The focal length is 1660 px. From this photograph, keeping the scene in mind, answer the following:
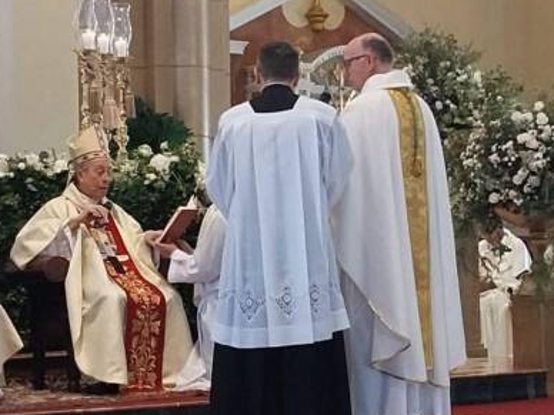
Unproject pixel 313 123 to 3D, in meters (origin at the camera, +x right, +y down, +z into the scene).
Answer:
(0.14, -0.32, 6.35)

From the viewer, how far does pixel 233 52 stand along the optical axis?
54.3 ft

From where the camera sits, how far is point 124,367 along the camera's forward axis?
8500mm

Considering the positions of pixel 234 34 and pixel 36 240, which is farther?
pixel 234 34

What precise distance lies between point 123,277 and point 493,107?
8.72ft

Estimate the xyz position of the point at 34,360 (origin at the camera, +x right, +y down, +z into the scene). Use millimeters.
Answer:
(-1287, 813, 8804)

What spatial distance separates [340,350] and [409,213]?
2.72 feet

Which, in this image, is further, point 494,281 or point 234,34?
point 234,34

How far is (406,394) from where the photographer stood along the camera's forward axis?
657 cm

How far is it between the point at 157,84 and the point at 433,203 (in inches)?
226

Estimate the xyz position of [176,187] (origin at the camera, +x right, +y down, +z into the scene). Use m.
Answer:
(-0.60, -0.12, 9.82)

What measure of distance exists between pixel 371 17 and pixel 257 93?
38.0 feet

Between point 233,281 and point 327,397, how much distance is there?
0.57m

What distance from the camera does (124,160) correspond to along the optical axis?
9949 millimetres

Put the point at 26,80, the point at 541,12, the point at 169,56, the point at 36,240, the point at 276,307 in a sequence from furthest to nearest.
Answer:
the point at 541,12 → the point at 26,80 → the point at 169,56 → the point at 36,240 → the point at 276,307

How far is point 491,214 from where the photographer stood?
33.1ft

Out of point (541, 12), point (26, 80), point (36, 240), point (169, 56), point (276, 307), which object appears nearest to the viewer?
point (276, 307)

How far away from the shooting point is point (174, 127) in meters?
11.0

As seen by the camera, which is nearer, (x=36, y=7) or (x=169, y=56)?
(x=169, y=56)

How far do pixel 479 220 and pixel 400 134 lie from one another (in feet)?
11.2

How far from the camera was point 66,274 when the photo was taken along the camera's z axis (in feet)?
28.2

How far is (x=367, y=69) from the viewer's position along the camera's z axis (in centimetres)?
689

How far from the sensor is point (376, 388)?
6521mm
